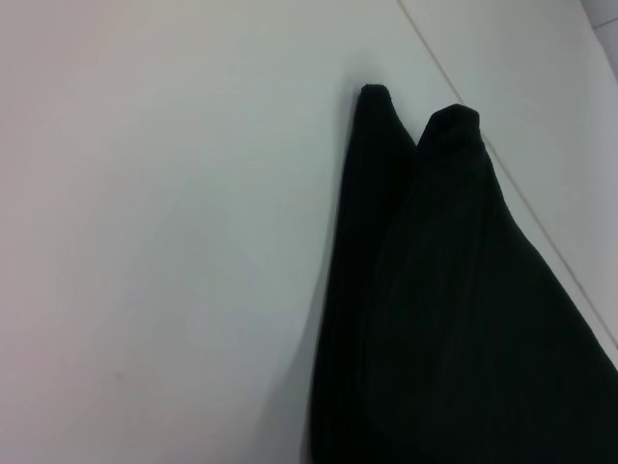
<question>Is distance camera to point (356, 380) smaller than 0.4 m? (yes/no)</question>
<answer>yes</answer>
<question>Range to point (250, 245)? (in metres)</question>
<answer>Estimated at 0.188 m.</answer>
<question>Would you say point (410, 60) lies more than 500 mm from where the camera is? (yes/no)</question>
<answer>no</answer>
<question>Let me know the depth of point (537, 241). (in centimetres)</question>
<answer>It's about 43.0 cm away.</answer>
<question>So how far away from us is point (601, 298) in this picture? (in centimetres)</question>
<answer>Its depth is about 53.3 cm.</answer>
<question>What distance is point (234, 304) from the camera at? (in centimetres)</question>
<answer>I'd estimate 17.7 cm.</answer>
